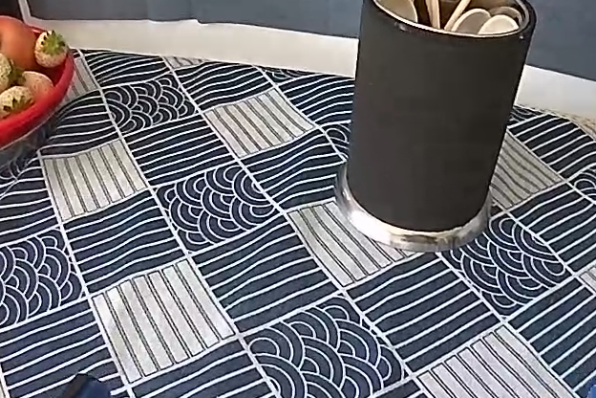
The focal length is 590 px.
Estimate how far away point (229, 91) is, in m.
0.531
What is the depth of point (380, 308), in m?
0.369
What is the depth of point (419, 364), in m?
0.343
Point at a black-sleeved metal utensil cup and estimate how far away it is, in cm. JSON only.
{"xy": [435, 94], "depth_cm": 32.7}
